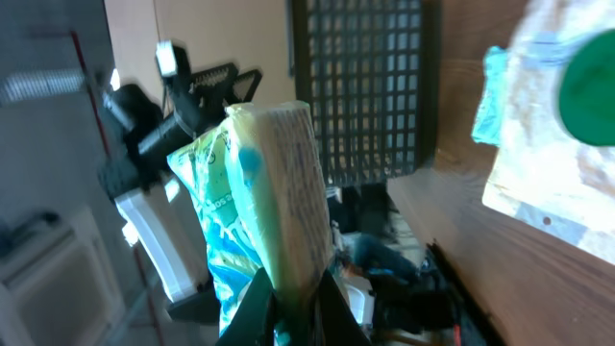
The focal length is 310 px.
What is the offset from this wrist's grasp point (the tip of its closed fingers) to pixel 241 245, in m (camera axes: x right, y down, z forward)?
(-0.019, -0.012, 0.001)

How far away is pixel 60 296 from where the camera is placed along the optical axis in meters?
2.838

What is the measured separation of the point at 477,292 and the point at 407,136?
29.4 centimetres

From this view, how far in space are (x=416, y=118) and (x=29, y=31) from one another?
3787 mm

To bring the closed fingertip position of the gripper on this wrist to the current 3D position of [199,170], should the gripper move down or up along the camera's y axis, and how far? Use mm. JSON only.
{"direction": "up", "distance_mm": 35}

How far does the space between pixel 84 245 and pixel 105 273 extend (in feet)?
1.267

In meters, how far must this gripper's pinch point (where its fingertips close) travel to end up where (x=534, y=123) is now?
0.299

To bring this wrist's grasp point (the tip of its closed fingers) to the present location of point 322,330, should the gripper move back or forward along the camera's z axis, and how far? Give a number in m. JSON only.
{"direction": "back", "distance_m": 0.033}

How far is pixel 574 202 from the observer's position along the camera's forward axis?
0.265 meters

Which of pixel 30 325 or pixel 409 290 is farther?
pixel 30 325

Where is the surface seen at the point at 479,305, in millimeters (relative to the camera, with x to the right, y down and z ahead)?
(262, 201, 465)

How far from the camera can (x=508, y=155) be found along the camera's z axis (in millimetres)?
316

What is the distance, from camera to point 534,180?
0.292 metres

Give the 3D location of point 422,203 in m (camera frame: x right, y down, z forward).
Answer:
(0.257, 0.069, 0.681)

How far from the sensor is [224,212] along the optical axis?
9.5 centimetres

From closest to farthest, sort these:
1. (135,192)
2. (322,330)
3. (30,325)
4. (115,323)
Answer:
1. (322,330)
2. (135,192)
3. (30,325)
4. (115,323)

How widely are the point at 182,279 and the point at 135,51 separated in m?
0.857

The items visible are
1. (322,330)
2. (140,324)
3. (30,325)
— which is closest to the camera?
(322,330)

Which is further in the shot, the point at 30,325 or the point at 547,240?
the point at 30,325

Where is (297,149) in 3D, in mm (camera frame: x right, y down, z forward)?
(-2, -6, 86)

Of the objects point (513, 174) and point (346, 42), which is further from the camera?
point (346, 42)

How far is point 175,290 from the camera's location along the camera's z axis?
484 mm

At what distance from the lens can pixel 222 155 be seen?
0.294 feet

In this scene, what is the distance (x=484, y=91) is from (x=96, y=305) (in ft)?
12.767

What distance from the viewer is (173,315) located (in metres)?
0.481

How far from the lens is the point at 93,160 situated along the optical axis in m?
3.384

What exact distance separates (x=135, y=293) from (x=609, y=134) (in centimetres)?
427.3
